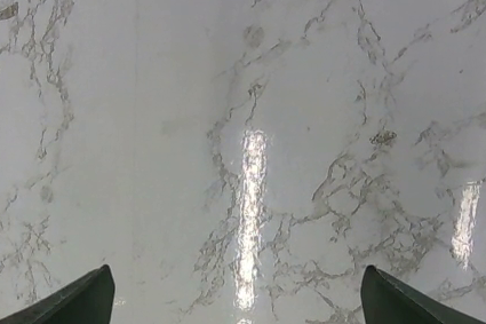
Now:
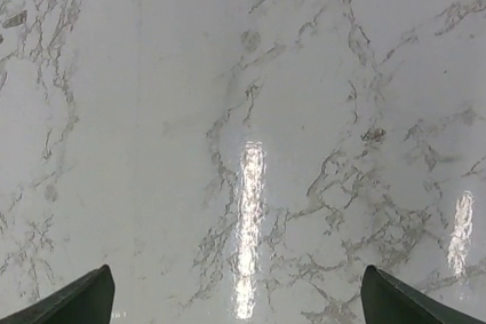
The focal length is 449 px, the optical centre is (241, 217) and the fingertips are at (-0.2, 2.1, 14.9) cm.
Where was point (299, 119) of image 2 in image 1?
[304, 120]
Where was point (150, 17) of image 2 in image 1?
[147, 11]
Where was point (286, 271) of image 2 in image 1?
[290, 278]
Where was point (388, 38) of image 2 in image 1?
[400, 35]
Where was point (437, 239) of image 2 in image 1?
[449, 248]
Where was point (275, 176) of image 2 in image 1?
[279, 180]
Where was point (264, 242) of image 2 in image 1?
[268, 247]
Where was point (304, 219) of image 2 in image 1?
[309, 224]
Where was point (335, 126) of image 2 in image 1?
[343, 128]
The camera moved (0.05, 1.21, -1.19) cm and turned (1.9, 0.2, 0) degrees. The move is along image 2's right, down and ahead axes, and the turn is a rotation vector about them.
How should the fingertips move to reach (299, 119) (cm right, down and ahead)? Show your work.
In image 1: (304, 120)
Lens distortion: small
Without the rotation = (304, 120) rotated by (-1.9, -0.2, 0) degrees = (302, 136)
Disparity in y = 136 − 119 = 17 px
Pixels from centre = 136 − 217 = -81 px
Depth = (focal length × move down − pixels from centre × move ahead) / disparity = (449 × 1.21 − (-81) × (-1.19)) / 17 = (543.29 − 96.39) / 17 = 446.9 / 17 = 26.3 cm
Right of the camera = (x − centre x) × depth / focal length = (299 − 241) × 26.3 / 449 = 3.4 cm
Down from the camera = (y − centre y) × depth / focal length = (119 − 217) × 26.3 / 449 = -5.7 cm
Offset = (right, down, depth) − fingertips = (3.4, -5.7, 26.3) − (-0.2, 2.1, 14.9) = (3.6, -7.8, 11.4) cm
Is that point where the fingertips would close? no
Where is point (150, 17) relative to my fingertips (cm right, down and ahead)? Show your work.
In image 1: (147, 11)
Lens distortion: small, but the shift is too small to rely on once the turn is undone
Depth by eye ≈ 29.8 cm
Right of the camera = (x − centre x) × depth / focal length = (150 − 241) × 29.8 / 449 = -6.0 cm
Down from the camera = (y − centre y) × depth / focal length = (17 − 217) × 29.8 / 449 = -13.3 cm
Offset = (right, down, depth) − fingertips = (-6.0, -13.3, 29.8) − (-0.2, 2.1, 14.9) = (-5.8, -15.4, 14.9) cm
Is that point where the fingertips would close? no
